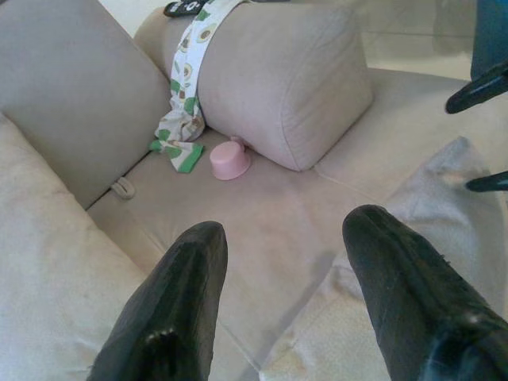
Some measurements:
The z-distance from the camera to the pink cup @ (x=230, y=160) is 60.3 cm.
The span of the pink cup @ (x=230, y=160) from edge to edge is 6.9 cm.
